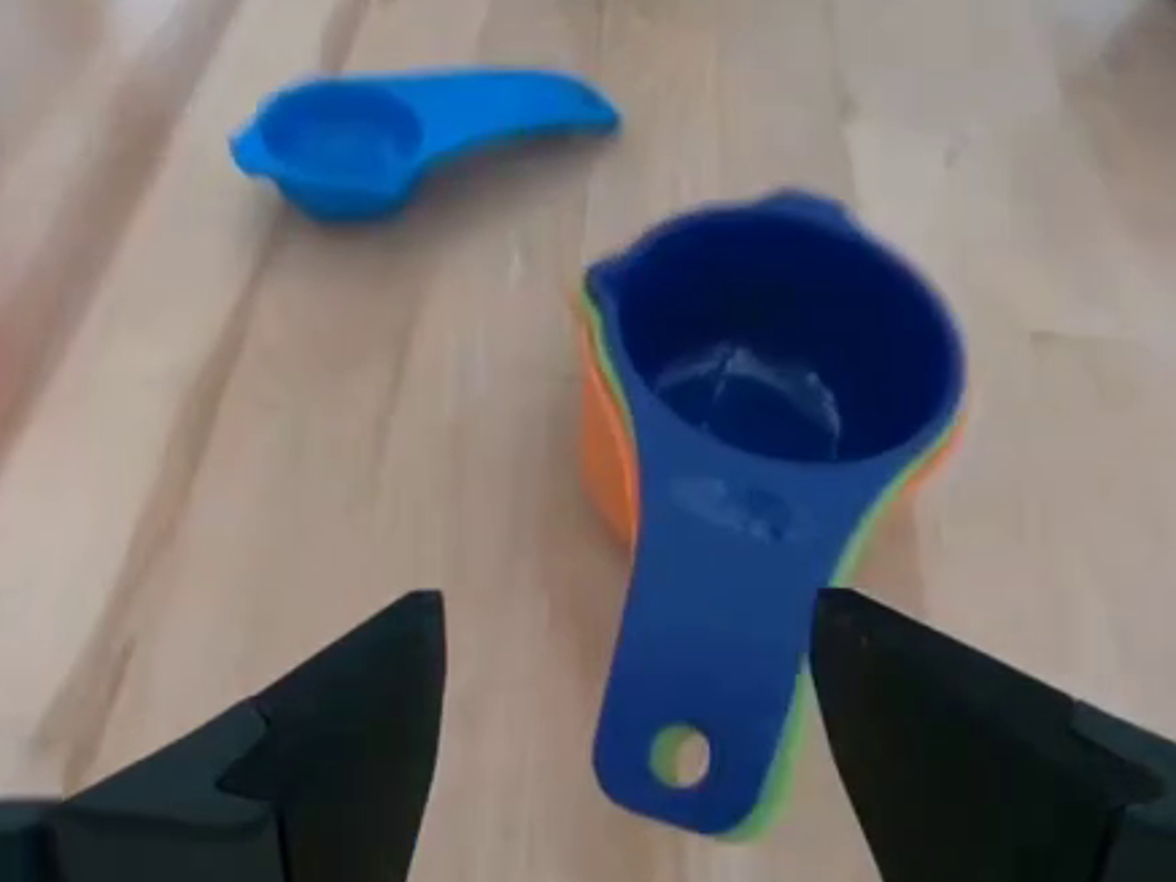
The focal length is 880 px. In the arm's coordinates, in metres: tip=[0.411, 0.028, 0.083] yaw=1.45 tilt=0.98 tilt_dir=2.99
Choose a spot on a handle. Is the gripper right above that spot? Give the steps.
Handle: at (689, 656)
Where the gripper would land: (596, 727)
Gap right in the image ≈ 0.016 m
Gap up in the image ≈ 0.011 m
Image right, in the arm's axes = (cos(yaw), sin(yaw)) = (cos(1.45), sin(1.45)) = (0.121, 0.993)
Image up, in the arm's axes = (-sin(yaw), cos(yaw)) = (-0.993, 0.121)
Move = gap right * image right + gap up * image up = 0.016 * (0.121, 0.993) + 0.011 * (-0.993, 0.121) = (-0.009, 0.017) m
Target = tip + move = (0.411, 0.028) + (-0.009, 0.017) = (0.402, 0.045) m
Length of the move = sqrt((-0.009)^2 + 0.017^2) = 0.019 m
Lined up (within 0.02 m)? 0.019 < 0.02, so yes
